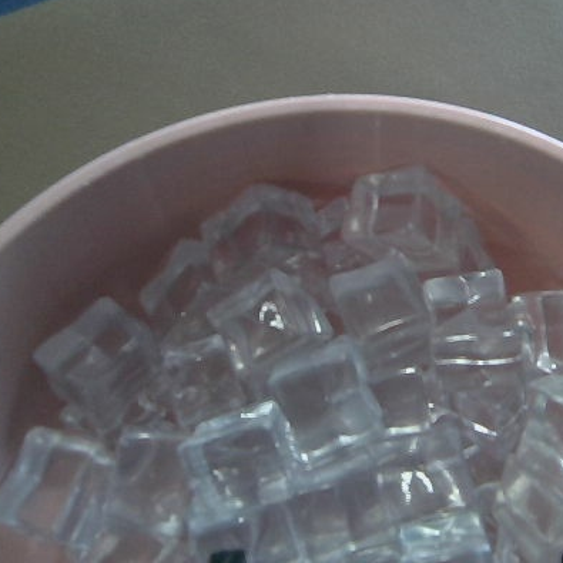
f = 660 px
Input: The gripper's maximum opening is 60 mm. Is the ice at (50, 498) narrow enough to go between the fingers?
(A) No
(B) Yes
Output: (B)
Input: Should the ice go left or right if it is to be horizontally centred in this photo?
(A) left
(B) right
Output: (B)
